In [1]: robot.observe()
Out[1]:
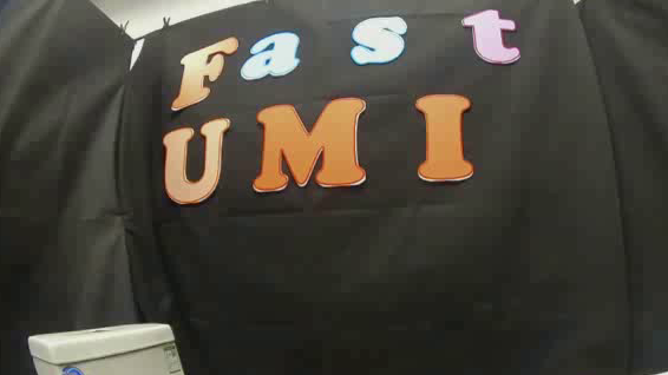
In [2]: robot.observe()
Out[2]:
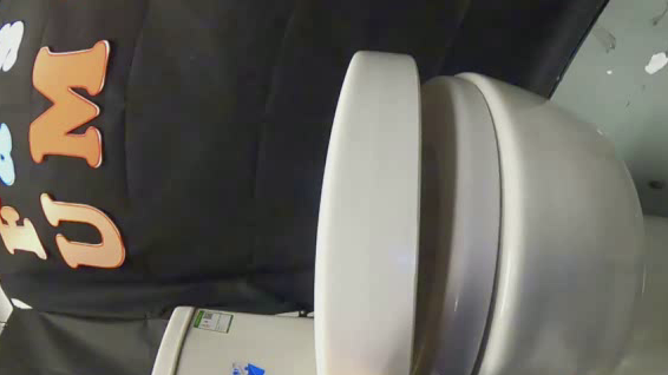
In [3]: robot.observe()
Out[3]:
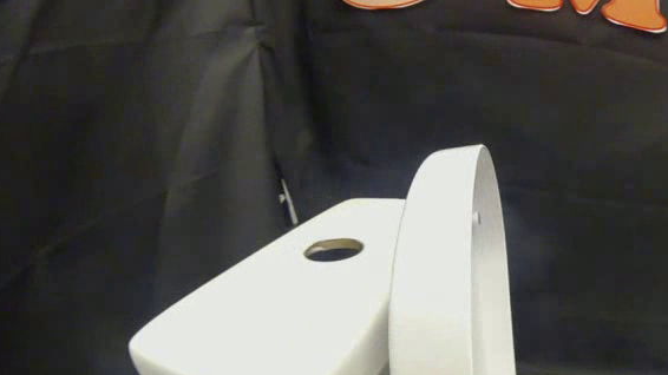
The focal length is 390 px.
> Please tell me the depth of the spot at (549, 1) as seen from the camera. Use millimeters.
about 728 mm
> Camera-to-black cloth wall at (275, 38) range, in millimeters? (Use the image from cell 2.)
about 847 mm
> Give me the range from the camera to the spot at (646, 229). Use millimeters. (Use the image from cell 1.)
about 886 mm
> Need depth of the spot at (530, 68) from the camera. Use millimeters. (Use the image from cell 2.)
about 860 mm
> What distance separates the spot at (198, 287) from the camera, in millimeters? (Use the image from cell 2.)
about 1341 mm
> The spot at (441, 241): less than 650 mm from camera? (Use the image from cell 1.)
no
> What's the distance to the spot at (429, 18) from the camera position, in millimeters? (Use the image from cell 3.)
about 874 mm
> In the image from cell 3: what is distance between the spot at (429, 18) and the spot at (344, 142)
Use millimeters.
about 436 mm
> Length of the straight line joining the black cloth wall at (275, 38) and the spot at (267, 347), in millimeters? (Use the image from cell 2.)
about 731 mm
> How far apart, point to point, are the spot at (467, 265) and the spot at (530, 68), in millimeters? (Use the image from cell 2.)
about 917 mm
